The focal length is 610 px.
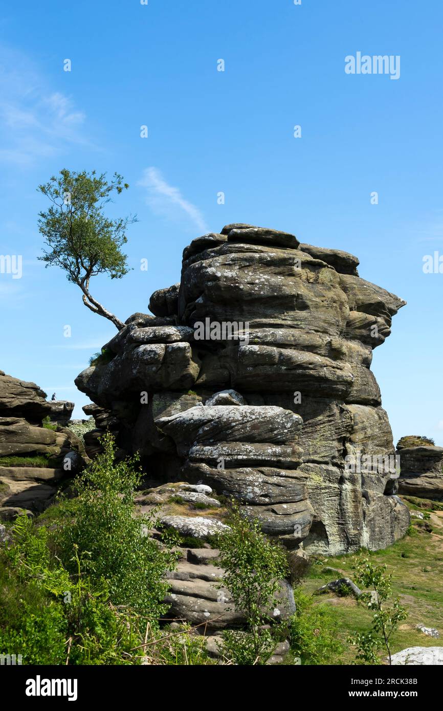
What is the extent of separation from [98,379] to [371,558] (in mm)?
24131

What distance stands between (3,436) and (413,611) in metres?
29.9

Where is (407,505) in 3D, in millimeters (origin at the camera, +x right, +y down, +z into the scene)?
(16228, 13067, 53062)

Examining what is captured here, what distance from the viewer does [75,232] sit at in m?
56.2

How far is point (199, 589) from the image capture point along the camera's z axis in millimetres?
20375

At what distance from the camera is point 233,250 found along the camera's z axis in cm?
4162

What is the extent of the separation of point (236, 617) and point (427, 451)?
4703cm

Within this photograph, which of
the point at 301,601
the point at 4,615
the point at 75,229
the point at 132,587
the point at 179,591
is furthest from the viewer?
the point at 75,229

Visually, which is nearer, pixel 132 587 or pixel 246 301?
pixel 132 587

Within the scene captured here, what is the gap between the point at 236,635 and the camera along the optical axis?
18.6m

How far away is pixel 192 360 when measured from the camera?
3991 cm

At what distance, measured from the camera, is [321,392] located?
1582 inches

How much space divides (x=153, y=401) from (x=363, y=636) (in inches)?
1030

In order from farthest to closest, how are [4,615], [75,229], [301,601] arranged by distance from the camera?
[75,229]
[301,601]
[4,615]

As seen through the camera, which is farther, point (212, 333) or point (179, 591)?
point (212, 333)

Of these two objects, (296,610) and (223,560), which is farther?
(296,610)

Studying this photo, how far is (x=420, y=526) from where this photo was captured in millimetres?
47062

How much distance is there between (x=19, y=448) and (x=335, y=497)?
22600 mm

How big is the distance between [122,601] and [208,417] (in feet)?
58.4

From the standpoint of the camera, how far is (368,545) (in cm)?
4009

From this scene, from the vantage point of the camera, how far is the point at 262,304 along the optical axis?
40562mm

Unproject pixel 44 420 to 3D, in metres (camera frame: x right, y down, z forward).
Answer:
(-14.81, 5.42, 51.09)
